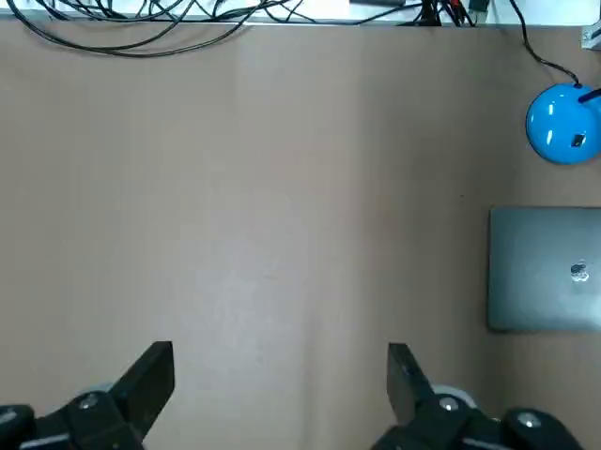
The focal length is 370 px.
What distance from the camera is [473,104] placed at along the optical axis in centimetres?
64.3

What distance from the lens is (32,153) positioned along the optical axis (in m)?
0.662

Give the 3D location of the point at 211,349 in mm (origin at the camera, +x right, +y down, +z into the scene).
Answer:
(-162, 214, 652)

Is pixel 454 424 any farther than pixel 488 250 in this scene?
No

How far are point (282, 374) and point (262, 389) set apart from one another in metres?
0.045

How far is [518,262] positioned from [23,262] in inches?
35.05

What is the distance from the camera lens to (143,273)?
656mm

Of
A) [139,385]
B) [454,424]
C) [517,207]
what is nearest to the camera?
[454,424]

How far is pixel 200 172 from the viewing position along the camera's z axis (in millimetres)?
654

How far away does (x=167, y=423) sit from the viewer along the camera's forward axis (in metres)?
0.653

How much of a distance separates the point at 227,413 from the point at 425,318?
0.393 m

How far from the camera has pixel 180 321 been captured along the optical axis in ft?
2.144

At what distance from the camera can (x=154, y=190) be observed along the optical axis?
0.656 metres

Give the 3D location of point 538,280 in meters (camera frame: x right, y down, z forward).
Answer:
(0.415, 0.089, 0.634)

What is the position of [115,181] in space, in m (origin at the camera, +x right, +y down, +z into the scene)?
(-0.340, -0.089, 0.658)

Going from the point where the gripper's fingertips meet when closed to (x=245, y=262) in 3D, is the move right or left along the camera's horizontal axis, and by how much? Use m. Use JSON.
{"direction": "left", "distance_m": 0.093}

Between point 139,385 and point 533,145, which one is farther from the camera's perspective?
point 533,145

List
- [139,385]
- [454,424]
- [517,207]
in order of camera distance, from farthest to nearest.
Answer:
[517,207] > [139,385] > [454,424]

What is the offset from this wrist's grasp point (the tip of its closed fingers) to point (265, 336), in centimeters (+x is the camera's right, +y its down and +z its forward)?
(-5.7, 13.9, 49.4)

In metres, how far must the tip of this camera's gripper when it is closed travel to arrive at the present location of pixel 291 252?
0.494

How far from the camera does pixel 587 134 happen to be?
0.606 meters

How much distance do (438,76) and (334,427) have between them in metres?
0.654

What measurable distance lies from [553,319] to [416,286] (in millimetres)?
246

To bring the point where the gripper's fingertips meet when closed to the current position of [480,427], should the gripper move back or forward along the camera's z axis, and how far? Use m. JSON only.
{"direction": "back", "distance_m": 0.064}

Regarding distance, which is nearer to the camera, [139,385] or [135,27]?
[139,385]

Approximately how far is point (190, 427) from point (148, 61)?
0.670 metres

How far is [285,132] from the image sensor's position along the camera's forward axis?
65.1cm
